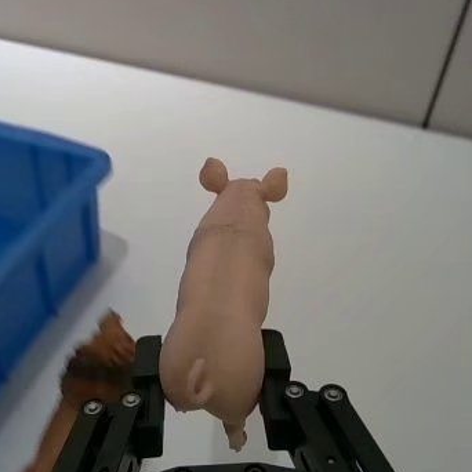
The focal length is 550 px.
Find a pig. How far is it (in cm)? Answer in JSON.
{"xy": [213, 347], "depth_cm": 15.1}
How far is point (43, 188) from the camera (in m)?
0.343
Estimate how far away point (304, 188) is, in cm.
41.8
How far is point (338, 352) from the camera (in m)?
0.303
